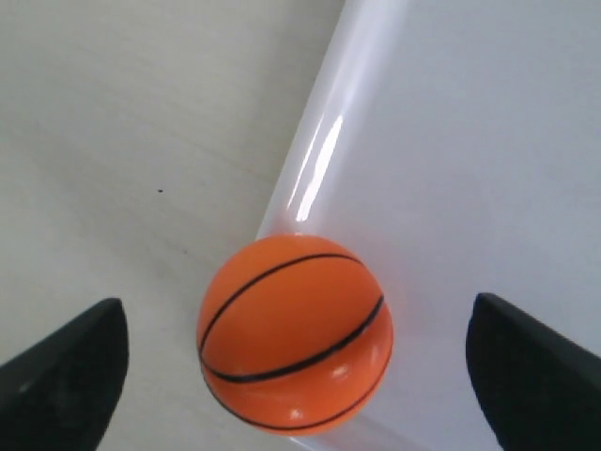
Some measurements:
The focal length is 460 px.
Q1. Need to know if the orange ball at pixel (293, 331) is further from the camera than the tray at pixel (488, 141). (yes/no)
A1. No.

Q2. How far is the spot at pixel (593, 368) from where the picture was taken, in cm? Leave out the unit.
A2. 8.3

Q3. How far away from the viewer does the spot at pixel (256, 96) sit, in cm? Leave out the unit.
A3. 17.6

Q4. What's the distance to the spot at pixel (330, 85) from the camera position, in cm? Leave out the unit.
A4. 16.6

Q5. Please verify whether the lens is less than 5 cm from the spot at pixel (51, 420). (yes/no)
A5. No.

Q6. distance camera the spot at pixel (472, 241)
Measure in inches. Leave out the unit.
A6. 6.1

